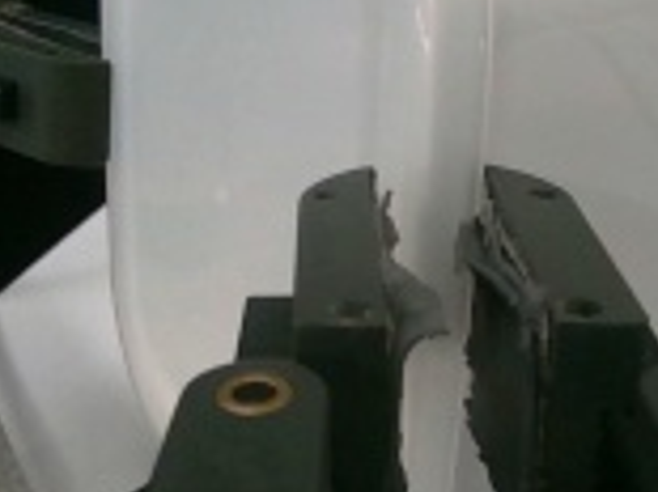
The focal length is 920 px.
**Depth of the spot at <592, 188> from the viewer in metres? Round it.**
0.16 metres.

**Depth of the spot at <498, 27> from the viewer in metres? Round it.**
0.12 metres.

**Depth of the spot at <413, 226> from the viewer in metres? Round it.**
0.11 metres.

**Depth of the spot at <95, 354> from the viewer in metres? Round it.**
0.48 metres.

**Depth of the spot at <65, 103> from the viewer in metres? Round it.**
0.20 metres.

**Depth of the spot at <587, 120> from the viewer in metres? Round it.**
0.15 metres.

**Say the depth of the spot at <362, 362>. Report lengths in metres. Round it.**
0.08 metres.

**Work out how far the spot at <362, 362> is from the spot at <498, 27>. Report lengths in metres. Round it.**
0.06 metres.

